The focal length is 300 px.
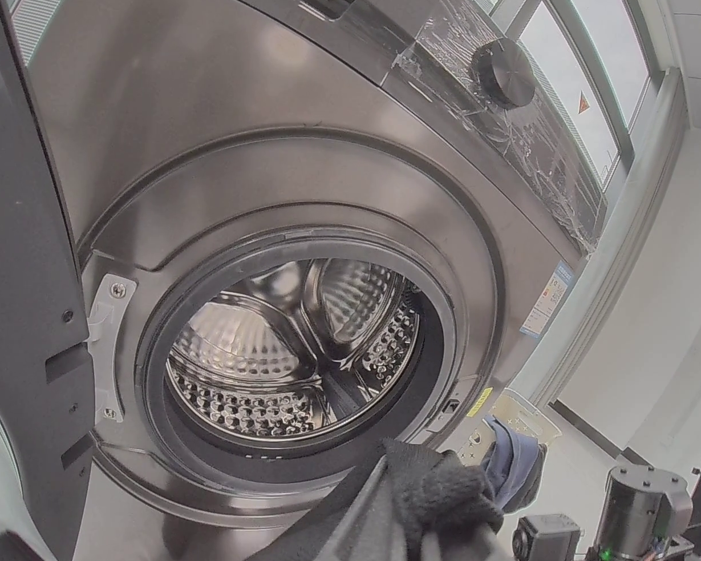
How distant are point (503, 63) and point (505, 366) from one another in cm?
35.8

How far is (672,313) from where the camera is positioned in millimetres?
1328

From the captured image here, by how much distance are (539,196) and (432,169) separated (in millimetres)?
133

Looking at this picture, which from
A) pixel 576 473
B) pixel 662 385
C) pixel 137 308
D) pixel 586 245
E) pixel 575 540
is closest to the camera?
pixel 575 540

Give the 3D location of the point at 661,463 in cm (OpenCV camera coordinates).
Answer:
(226.6, 138.4, 118.5)

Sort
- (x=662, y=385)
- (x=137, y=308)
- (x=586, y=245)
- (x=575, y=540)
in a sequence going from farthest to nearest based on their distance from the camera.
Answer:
(x=662, y=385), (x=586, y=245), (x=137, y=308), (x=575, y=540)

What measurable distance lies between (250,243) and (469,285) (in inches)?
8.35

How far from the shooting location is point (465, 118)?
20.0cm

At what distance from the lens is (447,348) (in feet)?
1.00

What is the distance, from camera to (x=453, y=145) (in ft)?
0.69

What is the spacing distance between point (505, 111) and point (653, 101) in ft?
8.54

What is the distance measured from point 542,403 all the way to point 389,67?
2.34m

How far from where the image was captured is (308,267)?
51.8cm

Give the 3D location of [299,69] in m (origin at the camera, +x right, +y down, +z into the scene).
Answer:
(-0.035, -0.127, 0.160)

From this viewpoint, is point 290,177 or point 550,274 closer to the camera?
point 290,177

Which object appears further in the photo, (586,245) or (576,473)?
(576,473)

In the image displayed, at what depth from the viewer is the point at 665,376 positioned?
128.0 centimetres

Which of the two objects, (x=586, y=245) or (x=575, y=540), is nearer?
(x=575, y=540)

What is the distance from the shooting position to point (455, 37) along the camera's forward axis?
17.1 cm

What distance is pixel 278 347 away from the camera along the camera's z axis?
576 mm

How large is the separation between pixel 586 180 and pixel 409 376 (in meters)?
0.34

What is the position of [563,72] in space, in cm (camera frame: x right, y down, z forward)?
(100.5, -108.0, 106.3)

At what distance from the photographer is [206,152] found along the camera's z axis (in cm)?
16.7
